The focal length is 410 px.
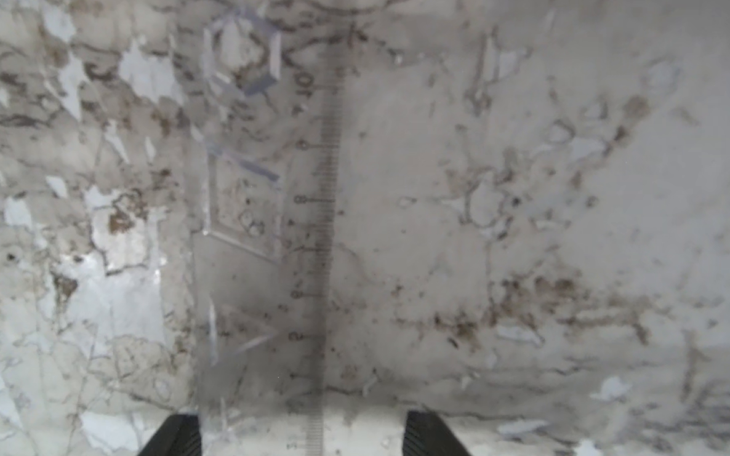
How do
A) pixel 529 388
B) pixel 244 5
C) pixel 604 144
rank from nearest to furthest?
pixel 244 5 < pixel 604 144 < pixel 529 388

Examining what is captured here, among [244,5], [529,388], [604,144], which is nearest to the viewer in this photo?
[244,5]

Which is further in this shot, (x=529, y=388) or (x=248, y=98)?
(x=529, y=388)

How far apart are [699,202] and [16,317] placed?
0.145 m

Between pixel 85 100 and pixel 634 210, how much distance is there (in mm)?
109

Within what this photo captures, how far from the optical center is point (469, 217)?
0.089 metres

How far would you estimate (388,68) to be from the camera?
0.075 metres

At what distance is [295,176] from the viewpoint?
0.261 ft

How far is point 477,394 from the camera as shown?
0.350 feet

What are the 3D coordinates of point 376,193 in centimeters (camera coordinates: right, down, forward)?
(0.2, -0.7, 8.4)

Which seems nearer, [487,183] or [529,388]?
[487,183]

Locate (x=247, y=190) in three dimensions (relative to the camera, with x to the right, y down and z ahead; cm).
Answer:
(-2.4, -0.7, 7.9)

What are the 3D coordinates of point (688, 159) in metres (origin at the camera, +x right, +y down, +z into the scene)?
(0.060, -0.013, 0.091)

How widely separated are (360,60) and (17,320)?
0.091m

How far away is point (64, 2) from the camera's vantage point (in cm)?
6.2

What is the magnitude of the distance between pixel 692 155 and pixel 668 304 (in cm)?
3.1

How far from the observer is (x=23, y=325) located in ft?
0.269

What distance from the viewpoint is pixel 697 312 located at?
0.348 feet

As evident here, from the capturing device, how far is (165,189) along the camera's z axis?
0.076 m

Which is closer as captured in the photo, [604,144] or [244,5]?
[244,5]

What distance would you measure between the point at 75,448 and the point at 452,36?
0.124m

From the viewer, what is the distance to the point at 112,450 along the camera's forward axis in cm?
9.8

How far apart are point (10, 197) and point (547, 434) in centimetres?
13.3
